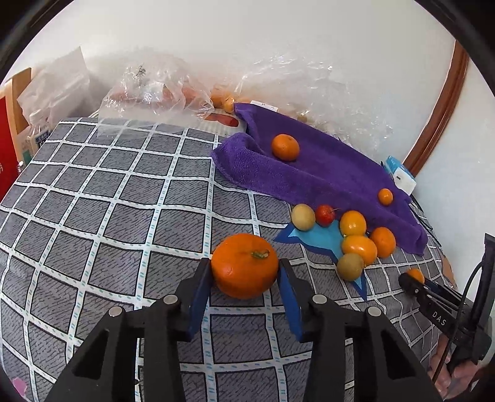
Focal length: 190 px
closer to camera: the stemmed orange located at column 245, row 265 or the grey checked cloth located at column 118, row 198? stemmed orange
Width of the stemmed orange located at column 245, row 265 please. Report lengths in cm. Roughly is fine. 4
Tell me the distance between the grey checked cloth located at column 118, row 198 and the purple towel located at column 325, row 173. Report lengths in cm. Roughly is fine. 28
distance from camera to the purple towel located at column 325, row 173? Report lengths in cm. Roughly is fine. 27
